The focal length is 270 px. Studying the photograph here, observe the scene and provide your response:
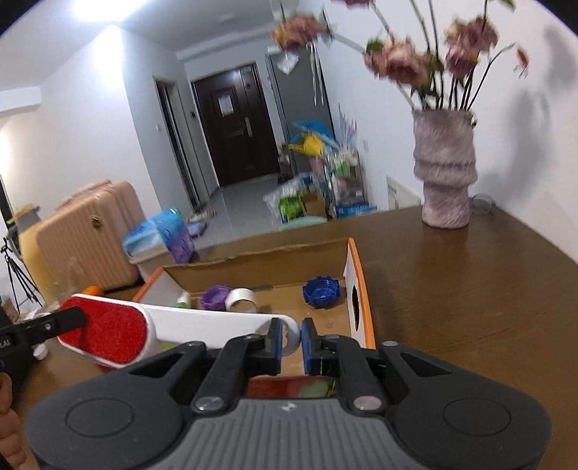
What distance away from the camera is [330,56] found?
179.5cm

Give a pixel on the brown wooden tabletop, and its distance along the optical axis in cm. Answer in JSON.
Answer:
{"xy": [470, 289], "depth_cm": 32.4}

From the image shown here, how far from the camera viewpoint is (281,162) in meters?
4.250

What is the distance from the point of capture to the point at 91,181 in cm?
233.0

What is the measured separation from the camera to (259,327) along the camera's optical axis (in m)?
0.138

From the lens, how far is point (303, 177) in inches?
108.93

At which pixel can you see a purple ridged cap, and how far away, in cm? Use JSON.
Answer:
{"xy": [215, 297], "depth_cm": 41.3}

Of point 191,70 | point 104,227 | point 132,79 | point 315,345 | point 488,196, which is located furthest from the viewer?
point 191,70

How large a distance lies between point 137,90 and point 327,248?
3.127m

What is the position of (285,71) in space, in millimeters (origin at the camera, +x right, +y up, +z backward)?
(-59, 2029, -2361)

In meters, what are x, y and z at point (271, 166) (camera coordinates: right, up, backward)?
(-0.336, 1.690, -4.573)

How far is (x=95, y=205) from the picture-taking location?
0.443 metres

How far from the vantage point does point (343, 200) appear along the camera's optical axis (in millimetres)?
2039

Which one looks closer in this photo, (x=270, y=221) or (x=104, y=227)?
(x=104, y=227)

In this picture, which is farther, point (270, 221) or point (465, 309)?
point (270, 221)

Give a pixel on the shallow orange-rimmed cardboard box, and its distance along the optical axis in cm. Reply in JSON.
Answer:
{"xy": [356, 275], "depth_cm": 31.3}

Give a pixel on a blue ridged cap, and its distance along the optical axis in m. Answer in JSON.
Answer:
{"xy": [322, 293], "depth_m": 0.372}

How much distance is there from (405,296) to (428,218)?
23.6 centimetres

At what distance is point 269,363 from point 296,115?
118.60 inches

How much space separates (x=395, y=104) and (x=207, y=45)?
399.1 cm

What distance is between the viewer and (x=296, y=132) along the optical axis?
105.66 inches
